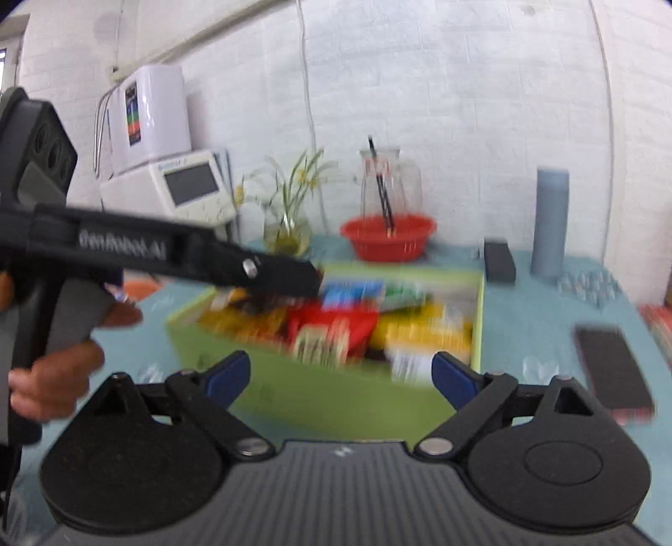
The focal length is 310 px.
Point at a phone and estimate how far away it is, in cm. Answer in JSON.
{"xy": [596, 355], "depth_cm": 25.1}
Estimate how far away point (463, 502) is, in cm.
3.9
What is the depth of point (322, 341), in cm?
23.4
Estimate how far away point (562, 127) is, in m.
0.439
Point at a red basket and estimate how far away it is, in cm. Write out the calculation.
Location: (409, 245)
Edges: (349, 239), (428, 238)
Size in pixels = sqrt((428 - 349)**2 + (239 - 238)**2) = 79 px
Physical size ~ 14.7 cm
Depth = focal length * physical size / size in pixels = 310 * 14.7 / 79 = 57.7 cm
